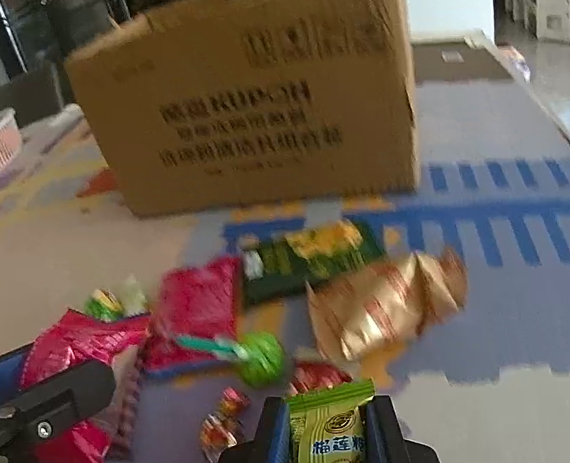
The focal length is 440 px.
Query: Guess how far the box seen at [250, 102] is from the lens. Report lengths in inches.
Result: 10.5 in
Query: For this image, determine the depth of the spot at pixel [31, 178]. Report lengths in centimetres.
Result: 54.2 cm
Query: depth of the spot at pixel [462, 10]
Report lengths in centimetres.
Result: 120.2 cm
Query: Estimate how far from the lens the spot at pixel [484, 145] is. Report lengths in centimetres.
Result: 32.7 cm
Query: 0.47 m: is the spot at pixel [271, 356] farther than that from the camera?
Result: no
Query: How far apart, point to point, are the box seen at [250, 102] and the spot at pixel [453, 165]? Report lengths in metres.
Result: 0.158 m
